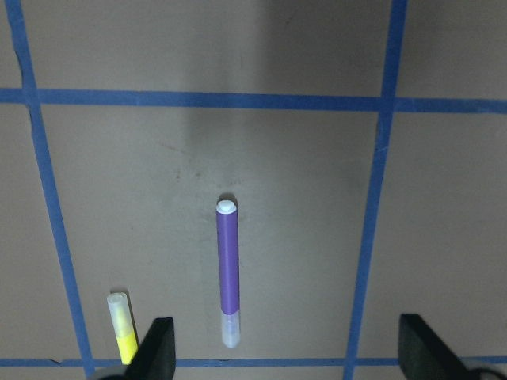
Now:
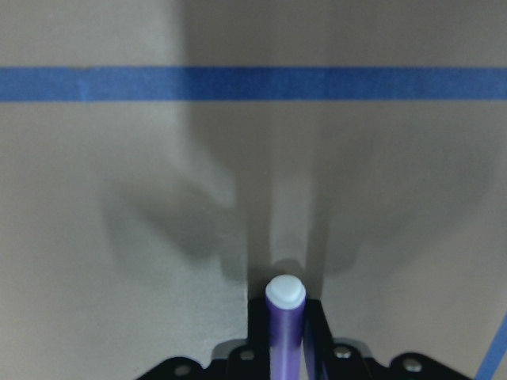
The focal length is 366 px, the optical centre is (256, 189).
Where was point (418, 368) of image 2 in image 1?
on the gripper
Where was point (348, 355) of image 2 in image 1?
on the gripper
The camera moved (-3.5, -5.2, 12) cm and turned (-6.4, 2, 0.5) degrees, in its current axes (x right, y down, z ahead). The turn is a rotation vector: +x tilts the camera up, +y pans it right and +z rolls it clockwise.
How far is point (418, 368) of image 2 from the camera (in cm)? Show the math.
Match in image 1: it moves with the camera, so can't triangulate
Estimated depth: about 10.3 cm
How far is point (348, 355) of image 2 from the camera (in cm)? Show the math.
Match in image 1: it moves with the camera, so can't triangulate
Estimated depth: about 11.2 cm
